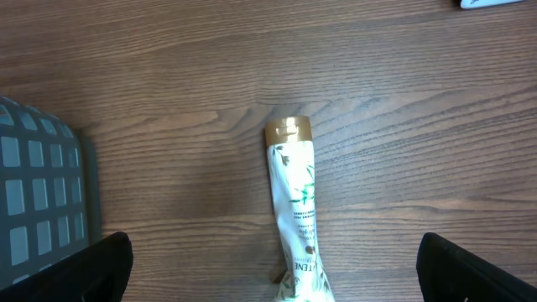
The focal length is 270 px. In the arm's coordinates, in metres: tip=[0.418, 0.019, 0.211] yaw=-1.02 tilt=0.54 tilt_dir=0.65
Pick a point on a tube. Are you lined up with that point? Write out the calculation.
Tube: pixel (304, 285)
Spot straight below the gripper: (280, 200)
Gap right in the picture ~ 0.023 m
Gap up in the picture ~ -0.077 m
Picture right, in the arm's axes = (cos(yaw), sin(yaw)) = (cos(-1.02), sin(-1.02)) = (0.523, -0.852)
Picture up, in the arm's axes = (-sin(yaw), cos(yaw)) = (0.852, 0.523)
Move = gap right * picture right + gap up * picture up = 0.023 * (0.523, -0.852) + (-0.077) * (0.852, 0.523) = (-0.054, -0.060) m
Goal = tip + move = (0.418, 0.019) + (-0.054, -0.060) = (0.364, -0.041) m
Length of the move = sqrt((-0.054)**2 + (-0.060)**2) = 0.081 m
Lined up (within 0.02 m)? 0.081 >= 0.02, so no
